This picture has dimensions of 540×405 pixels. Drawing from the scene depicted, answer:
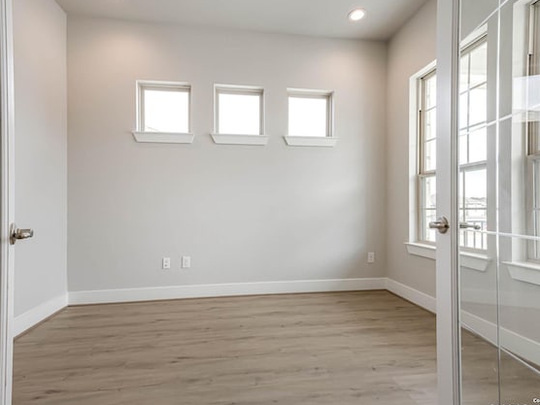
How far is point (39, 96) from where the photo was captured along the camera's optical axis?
237 cm

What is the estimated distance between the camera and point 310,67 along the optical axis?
321 cm

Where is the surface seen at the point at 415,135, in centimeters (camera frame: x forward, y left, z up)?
(296, -149, 69)

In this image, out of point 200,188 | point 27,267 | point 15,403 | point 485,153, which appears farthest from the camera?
point 200,188

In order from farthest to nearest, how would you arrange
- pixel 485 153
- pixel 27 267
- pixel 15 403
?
1. pixel 27 267
2. pixel 15 403
3. pixel 485 153

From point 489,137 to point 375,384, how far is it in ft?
4.50

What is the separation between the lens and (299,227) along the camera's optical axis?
320 centimetres

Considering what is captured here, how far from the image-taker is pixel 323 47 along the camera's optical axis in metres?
3.21

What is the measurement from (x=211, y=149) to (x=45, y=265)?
1845mm

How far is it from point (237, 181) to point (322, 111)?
51.6 inches

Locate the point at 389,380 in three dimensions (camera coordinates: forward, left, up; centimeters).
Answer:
(162, -67, -100)

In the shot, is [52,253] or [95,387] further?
[52,253]

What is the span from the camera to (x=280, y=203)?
10.4 feet

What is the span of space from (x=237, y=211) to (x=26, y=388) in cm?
206

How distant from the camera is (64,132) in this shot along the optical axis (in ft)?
8.98

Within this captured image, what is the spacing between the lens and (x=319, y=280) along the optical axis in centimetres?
323

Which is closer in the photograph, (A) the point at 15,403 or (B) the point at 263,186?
(A) the point at 15,403

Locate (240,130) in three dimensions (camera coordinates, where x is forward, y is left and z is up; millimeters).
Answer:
(3153, 333, 800)

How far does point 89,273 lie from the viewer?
2.81 m

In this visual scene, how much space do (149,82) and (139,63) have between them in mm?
193

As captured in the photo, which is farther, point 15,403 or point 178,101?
point 178,101

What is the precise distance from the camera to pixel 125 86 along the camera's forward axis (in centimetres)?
286

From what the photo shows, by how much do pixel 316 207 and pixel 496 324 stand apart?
2.31 m
